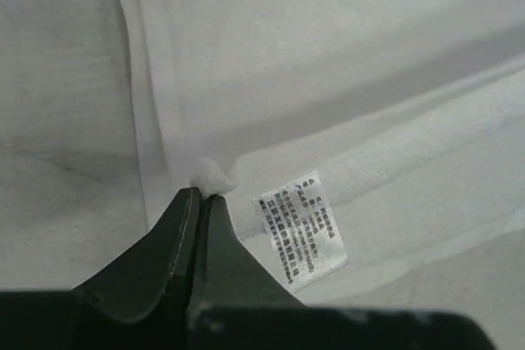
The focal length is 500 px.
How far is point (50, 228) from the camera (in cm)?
18.2
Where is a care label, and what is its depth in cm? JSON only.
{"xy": [302, 229], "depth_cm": 23.4}
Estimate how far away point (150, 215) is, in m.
0.197
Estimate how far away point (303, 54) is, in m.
0.201
